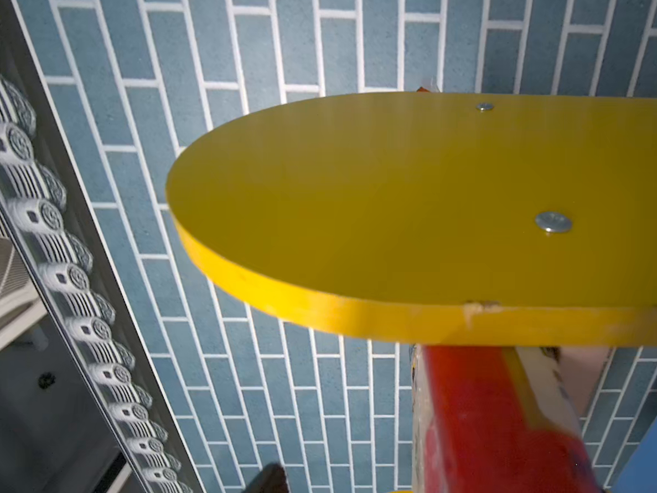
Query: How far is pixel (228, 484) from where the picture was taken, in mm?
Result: 741 millimeters
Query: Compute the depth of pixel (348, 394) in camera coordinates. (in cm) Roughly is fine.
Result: 59 centimeters
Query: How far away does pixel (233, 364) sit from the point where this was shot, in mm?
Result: 601 millimeters
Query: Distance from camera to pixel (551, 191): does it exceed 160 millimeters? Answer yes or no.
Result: no
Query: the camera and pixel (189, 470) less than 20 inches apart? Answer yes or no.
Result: no
